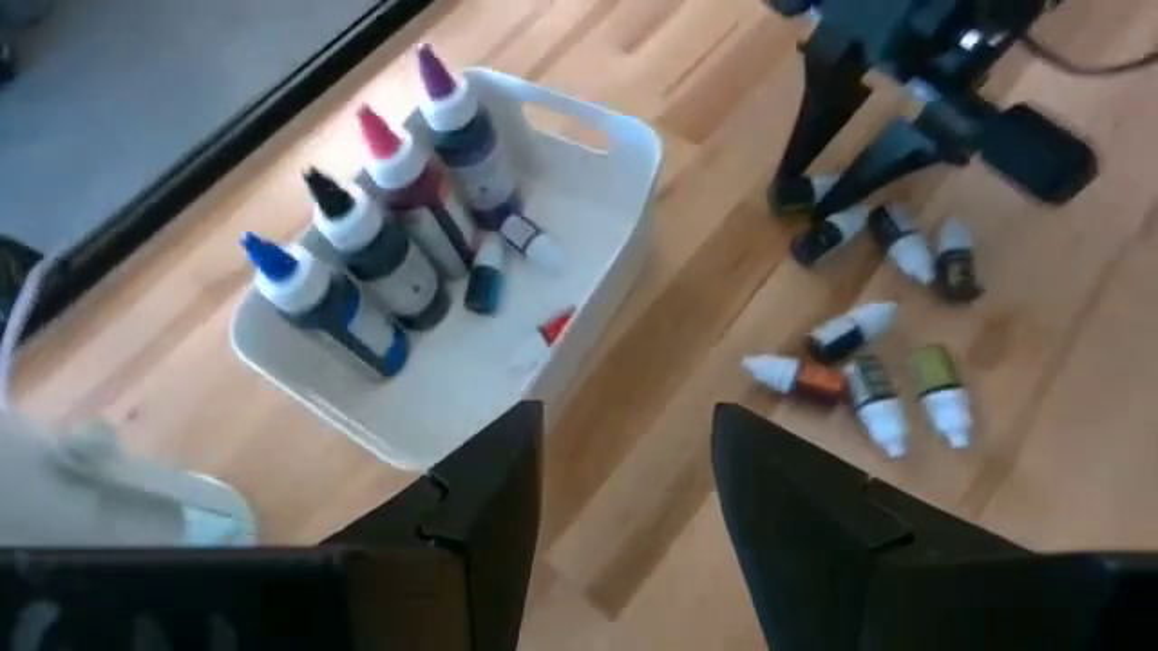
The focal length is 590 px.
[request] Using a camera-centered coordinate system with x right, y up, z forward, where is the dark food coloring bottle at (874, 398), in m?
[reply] [0.141, -0.033, 0.282]
